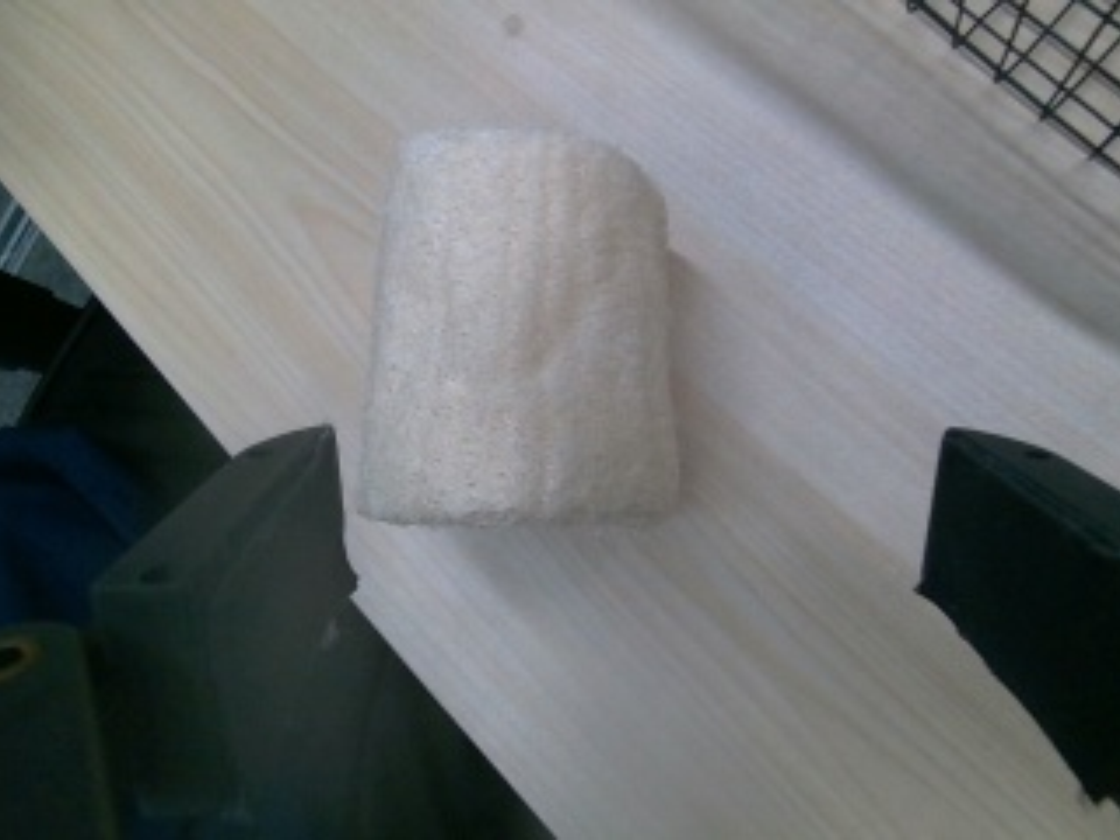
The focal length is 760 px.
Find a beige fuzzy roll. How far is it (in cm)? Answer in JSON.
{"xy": [519, 432], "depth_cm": 13.4}
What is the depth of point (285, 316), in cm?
23.0
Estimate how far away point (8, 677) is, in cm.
5.8
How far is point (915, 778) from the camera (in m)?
0.165
